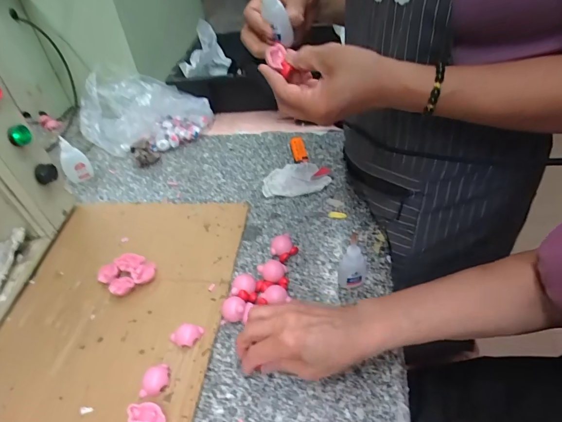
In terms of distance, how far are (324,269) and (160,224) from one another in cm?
26.5

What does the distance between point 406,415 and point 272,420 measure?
0.128 metres

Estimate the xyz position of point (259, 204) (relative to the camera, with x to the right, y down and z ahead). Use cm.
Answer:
(-3.5, -1.0, 61.0)

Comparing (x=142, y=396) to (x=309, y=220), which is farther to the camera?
(x=309, y=220)

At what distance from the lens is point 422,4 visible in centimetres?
33.5

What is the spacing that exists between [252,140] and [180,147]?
15.0 centimetres

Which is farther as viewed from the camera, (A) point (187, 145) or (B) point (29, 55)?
(B) point (29, 55)

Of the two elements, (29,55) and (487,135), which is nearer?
(487,135)

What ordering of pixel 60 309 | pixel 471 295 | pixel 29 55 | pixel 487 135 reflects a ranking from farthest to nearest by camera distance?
pixel 29 55
pixel 60 309
pixel 487 135
pixel 471 295

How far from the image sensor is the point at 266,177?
643 millimetres

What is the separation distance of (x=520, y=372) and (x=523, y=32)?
372 mm

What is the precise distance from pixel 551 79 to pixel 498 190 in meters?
0.166

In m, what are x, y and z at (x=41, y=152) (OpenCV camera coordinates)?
(-0.364, -0.088, 0.567)

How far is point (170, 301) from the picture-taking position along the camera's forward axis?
472 mm

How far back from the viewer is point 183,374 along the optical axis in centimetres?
39.9

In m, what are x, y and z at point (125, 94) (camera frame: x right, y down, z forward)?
(-0.340, -0.254, 0.815)

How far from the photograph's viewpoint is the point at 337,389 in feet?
1.245

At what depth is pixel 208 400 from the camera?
38.4 centimetres

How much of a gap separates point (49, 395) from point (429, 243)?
0.471 meters

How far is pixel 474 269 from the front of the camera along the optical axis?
1.243 feet

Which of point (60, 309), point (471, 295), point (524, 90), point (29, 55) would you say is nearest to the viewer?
point (524, 90)

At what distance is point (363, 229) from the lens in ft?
1.774

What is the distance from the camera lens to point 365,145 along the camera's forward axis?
1.679 feet
